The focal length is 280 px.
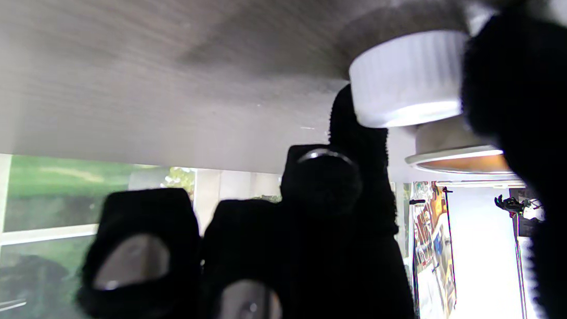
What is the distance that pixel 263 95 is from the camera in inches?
4.22

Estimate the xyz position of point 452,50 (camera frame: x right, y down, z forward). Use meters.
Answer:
(0.045, -0.029, 0.075)

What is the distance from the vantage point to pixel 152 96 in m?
0.107

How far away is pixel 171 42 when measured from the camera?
0.068 m

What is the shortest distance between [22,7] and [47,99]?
6.8 cm

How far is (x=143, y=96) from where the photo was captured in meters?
0.107

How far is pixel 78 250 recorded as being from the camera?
0.327 metres

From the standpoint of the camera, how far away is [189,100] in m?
0.113

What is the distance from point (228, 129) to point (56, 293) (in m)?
0.310

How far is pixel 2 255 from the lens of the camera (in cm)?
27.7

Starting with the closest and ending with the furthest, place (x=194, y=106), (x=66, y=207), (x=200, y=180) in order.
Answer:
(x=194, y=106) < (x=66, y=207) < (x=200, y=180)

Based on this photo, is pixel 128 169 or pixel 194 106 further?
pixel 128 169

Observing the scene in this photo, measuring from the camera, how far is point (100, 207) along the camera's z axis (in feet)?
1.123

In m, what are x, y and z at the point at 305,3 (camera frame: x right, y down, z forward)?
(0.004, -0.031, 0.055)

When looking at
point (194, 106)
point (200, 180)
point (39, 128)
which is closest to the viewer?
point (194, 106)

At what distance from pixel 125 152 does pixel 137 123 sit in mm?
137

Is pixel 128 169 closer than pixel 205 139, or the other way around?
pixel 205 139

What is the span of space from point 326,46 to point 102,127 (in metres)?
0.144

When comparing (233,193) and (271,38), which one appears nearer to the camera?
(271,38)

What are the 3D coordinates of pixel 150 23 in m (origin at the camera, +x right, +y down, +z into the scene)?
(-0.029, -0.030, 0.061)

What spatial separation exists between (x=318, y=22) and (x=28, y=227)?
14.57 inches

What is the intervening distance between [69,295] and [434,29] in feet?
1.375

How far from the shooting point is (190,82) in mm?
94
